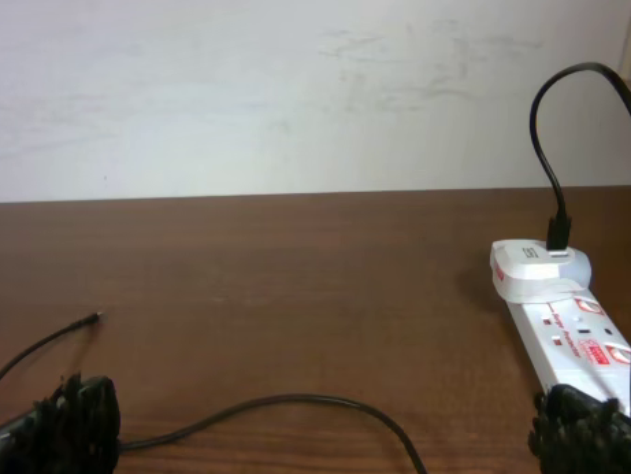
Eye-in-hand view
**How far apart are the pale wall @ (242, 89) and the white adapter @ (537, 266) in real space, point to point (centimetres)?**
41.2 centimetres

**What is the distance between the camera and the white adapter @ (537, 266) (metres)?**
0.336 metres

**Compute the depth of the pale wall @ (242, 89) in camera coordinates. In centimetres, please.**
57.2 centimetres

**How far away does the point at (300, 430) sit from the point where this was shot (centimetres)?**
28.9 centimetres

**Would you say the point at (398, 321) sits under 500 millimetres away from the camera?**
yes

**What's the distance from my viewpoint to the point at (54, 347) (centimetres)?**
38.0 centimetres

